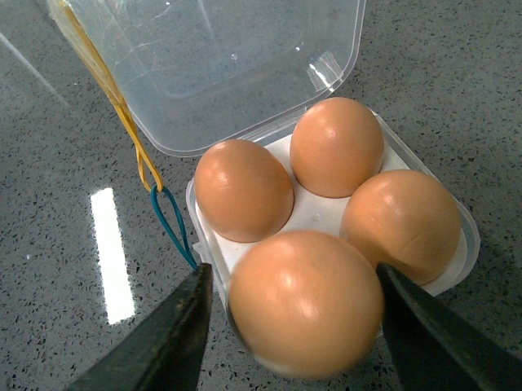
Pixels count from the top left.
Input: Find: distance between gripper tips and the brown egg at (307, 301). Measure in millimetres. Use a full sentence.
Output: From the end effector fingertips to the brown egg at (307, 301) it is 25 millimetres.
